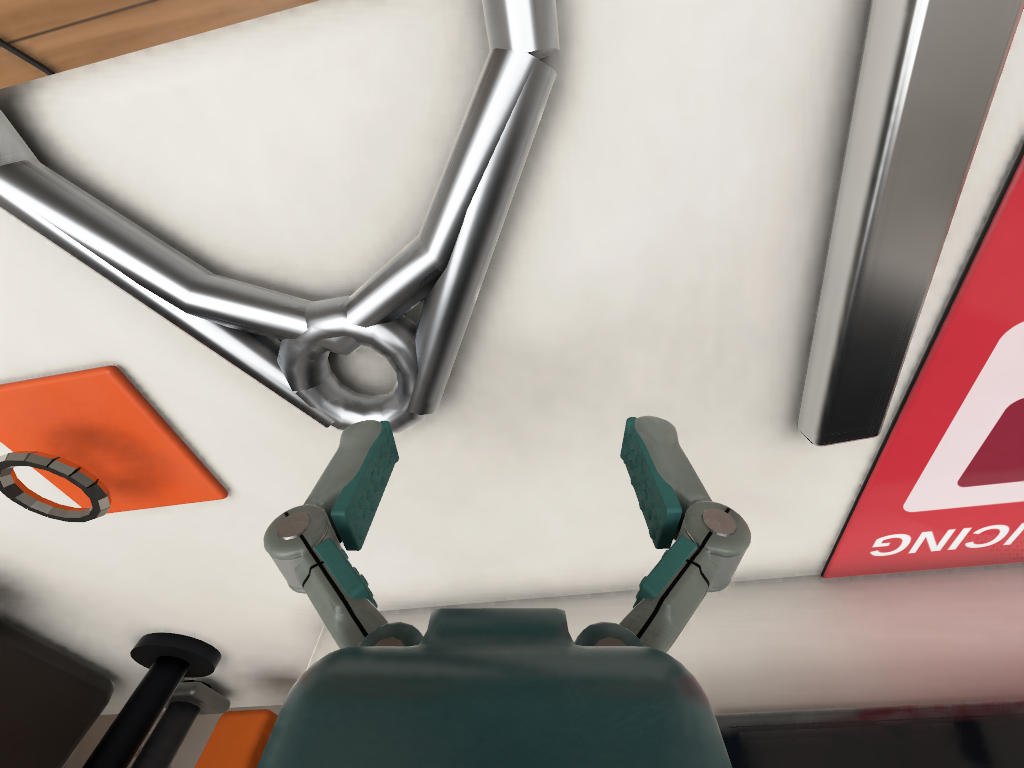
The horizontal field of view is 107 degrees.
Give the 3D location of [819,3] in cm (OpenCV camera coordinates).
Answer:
(9.0, -11.1, 11.2)

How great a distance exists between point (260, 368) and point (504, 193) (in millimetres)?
124

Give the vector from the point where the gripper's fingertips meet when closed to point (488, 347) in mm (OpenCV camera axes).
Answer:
(-10, -33, 58)

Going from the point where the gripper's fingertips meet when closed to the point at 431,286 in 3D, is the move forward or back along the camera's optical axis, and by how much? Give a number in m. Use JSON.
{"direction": "forward", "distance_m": 0.025}

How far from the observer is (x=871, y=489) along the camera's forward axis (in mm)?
221

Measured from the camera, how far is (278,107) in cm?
12.8

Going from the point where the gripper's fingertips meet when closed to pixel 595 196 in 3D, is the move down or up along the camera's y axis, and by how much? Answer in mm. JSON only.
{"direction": "up", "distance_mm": 85}

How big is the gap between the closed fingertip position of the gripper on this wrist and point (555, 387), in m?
0.07

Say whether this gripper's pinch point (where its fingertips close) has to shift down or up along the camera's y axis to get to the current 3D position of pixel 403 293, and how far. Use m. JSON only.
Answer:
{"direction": "up", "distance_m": 0.050}

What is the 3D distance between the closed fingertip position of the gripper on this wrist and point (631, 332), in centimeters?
8.6

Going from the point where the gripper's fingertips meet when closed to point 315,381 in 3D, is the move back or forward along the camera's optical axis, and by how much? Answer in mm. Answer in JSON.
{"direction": "forward", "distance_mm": 50}

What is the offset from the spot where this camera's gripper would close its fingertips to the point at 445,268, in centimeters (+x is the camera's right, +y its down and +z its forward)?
(-2.3, -5.8, 2.0)

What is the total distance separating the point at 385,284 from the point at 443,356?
0.04 m

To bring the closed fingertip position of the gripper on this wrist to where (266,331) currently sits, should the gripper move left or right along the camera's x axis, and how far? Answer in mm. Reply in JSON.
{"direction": "left", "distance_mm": 97}

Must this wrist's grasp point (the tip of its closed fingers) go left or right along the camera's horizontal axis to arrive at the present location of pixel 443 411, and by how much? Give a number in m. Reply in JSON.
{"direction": "left", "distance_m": 0.034}

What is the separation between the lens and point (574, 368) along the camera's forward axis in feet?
0.60

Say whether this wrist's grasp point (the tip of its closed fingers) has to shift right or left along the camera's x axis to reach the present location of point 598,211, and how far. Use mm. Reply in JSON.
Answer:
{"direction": "right", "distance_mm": 34}

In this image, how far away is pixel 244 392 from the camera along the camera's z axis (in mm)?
193

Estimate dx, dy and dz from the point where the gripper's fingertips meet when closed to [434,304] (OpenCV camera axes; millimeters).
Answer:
(-29, -47, 28)

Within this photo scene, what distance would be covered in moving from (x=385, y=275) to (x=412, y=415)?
0.06 meters
